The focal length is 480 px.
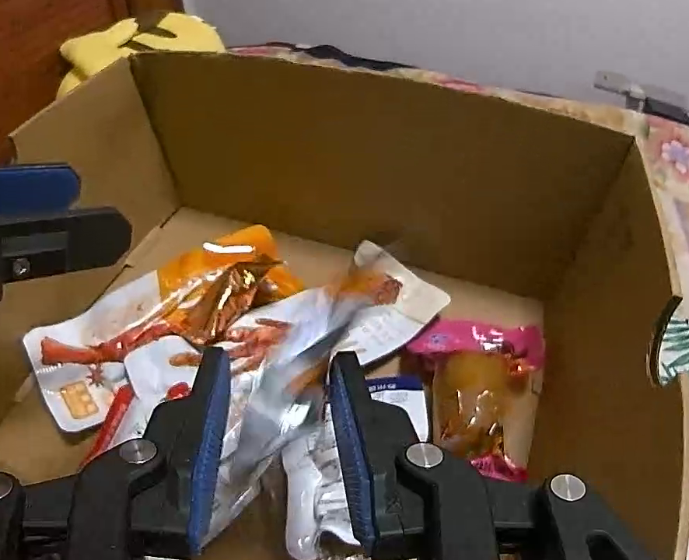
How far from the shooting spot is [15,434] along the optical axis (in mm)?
211

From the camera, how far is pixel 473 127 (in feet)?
0.74

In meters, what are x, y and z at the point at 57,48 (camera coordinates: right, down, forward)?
(-0.571, -0.466, 0.759)

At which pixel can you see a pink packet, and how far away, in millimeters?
[478,384], 217 millimeters

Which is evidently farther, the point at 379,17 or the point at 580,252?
the point at 379,17

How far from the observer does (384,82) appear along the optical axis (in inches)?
8.90

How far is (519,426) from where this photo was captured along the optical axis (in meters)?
0.23

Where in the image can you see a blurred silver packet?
(268, 384)

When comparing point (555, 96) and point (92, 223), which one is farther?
point (555, 96)

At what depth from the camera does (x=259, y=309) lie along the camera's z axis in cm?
26.4

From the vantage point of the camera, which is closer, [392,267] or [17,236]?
[17,236]

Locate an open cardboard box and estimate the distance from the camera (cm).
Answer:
[369,143], 25.4 cm

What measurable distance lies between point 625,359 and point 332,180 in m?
0.19

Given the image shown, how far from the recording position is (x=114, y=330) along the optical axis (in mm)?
245

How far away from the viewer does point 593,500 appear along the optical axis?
0.07 m

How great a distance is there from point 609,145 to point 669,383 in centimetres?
13.2

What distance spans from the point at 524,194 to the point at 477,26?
1.69 meters

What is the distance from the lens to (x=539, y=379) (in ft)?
0.81

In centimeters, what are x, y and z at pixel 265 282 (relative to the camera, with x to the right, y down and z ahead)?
(-4.6, 0.2, 27.5)

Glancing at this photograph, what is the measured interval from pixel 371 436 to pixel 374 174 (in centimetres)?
20.0
